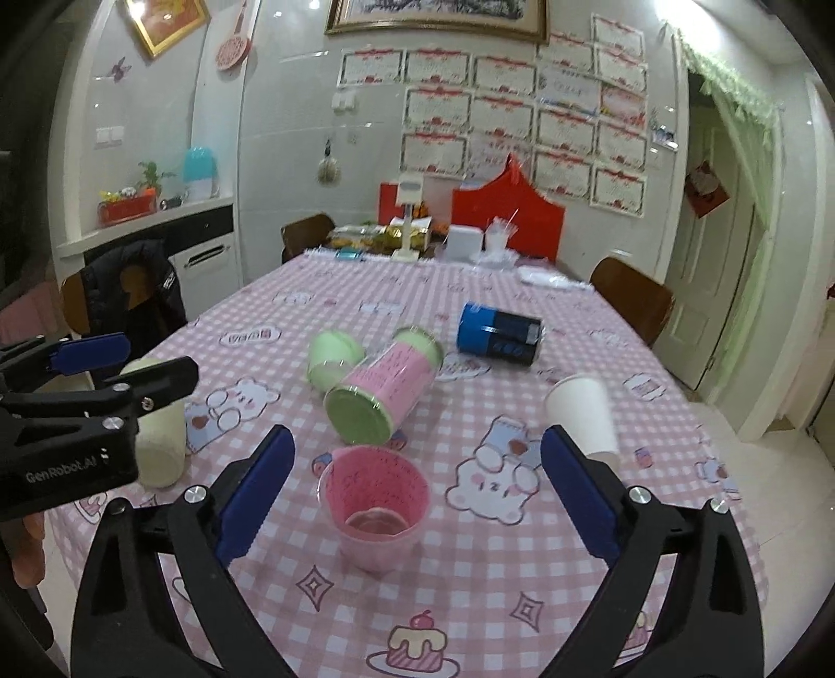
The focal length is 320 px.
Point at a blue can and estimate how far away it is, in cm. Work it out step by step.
Location: (491, 333)
Opposite edges: (459, 326), (539, 344)
Apparent size = √((539 - 459)² + (344 - 326)²) = 82 px
Physical size ≈ 10.8 cm
Distance from the camera = focal length · physical size / apparent size = 320 · 10.8 / 82 = 42.1 cm
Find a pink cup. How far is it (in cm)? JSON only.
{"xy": [372, 493], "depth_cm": 21.4}
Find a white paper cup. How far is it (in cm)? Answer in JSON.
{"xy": [578, 401], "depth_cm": 27.0}
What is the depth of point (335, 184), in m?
1.277
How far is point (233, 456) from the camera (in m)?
0.250
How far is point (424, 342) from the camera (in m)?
0.342
